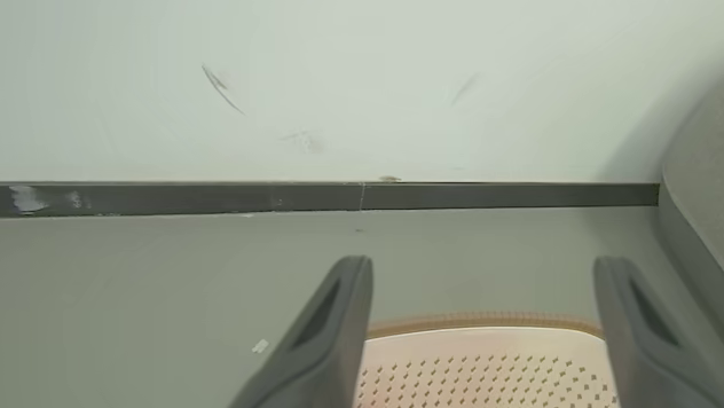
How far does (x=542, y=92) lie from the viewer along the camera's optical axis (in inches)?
24.80

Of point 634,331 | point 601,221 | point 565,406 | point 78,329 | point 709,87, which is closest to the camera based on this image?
point 634,331

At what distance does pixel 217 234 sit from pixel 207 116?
136 mm

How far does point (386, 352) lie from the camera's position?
43.8 centimetres

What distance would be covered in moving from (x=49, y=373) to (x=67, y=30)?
293 mm

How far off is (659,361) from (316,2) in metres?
0.51

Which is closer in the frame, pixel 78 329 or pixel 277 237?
pixel 78 329

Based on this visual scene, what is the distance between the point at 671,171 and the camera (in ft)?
2.14

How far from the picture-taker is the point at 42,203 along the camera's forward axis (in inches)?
26.06

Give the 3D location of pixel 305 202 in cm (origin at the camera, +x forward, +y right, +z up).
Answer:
(70.8, -6.5, 0.3)

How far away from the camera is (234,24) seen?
54.6cm

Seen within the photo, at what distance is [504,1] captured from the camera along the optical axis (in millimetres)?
543

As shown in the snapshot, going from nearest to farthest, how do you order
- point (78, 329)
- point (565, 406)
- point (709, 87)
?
point (565, 406) → point (78, 329) → point (709, 87)

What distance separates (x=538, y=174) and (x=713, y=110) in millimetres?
236

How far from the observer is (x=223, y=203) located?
27.33 inches

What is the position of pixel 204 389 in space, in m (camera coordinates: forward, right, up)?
(0.543, -0.136, -0.164)

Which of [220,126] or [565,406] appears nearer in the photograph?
[565,406]

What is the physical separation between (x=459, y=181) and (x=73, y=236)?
16.78 inches

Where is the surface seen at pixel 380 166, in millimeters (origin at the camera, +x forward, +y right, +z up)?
(691, 24, 45)

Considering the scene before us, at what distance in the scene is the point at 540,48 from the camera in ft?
1.92

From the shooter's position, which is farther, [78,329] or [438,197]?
[438,197]

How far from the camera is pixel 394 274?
0.66 metres

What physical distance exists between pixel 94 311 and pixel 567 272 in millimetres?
515
